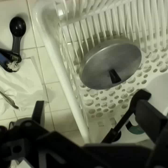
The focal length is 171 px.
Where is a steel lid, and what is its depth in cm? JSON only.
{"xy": [114, 63], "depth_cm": 40.4}
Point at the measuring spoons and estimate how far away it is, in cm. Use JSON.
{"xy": [1, 58], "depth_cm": 41.1}
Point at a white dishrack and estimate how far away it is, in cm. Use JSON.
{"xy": [58, 68], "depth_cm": 33.1}
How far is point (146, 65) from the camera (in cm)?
47.8
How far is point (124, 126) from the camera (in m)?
0.533
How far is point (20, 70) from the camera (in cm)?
45.4
